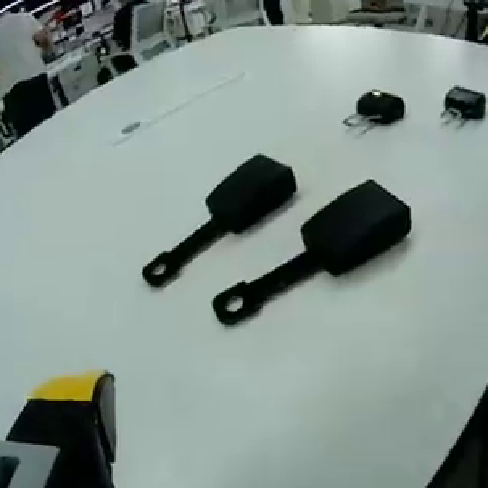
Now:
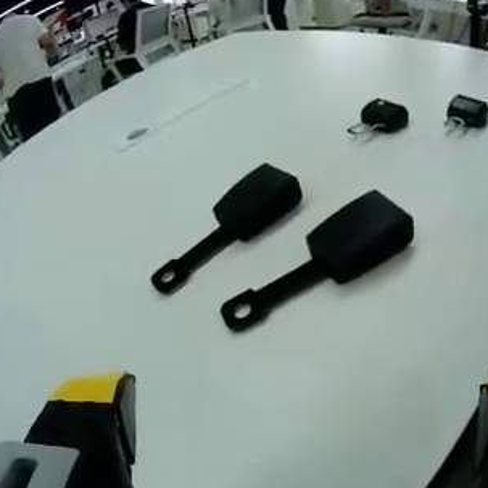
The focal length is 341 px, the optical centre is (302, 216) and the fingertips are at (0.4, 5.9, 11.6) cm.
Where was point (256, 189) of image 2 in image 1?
[250, 180]
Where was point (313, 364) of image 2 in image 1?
[306, 359]
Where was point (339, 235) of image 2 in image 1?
[334, 226]
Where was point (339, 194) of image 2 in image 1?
[334, 184]
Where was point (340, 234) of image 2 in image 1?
[335, 225]
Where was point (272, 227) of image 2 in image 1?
[266, 219]
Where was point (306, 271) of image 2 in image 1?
[301, 263]
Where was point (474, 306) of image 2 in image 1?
[470, 299]
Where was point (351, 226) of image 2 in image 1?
[347, 217]
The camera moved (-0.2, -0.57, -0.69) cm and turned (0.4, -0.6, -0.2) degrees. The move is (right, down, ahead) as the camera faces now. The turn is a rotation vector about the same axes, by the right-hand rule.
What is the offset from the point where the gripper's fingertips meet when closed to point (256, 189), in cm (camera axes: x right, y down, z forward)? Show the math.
In image 1: (250, 180)
Lens distortion: small
With the camera's turn undone = (250, 180) rotated by (-0.4, 0.6, 0.2) degrees = (254, 182)
Parallax in y = 182 - 189 = -7 px, too small to triangulate
Estimated depth ≈ 30.5 cm
Right of the camera = (x - centre x) * depth / focal length = (256 - 302) * 30.5 / 341 = -4.1 cm
Down from the camera = (y - centre y) * depth / focal length = (189 - 216) * 30.5 / 341 = -2.4 cm
From the fingertips = (right, down, depth) - fingertips = (-4.1, -2.4, 30.5) - (0.4, 5.9, 11.6) = (-4.5, -8.3, 18.9) cm
Would the fingertips close on that exact spot? no
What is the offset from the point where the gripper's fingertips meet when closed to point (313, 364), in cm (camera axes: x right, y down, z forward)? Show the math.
In image 1: (306, 359)
Lens distortion: too large to triangulate
Estimated depth ≈ 20.4 cm
Right of the camera ≈ 0.7 cm
Down from the camera ≈ 9.5 cm
From the fingertips = (right, down, depth) - fingertips = (0.7, 9.5, 20.4) - (0.4, 5.9, 11.6) = (0.3, 3.6, 8.8) cm
Would the fingertips close on that exact spot? no
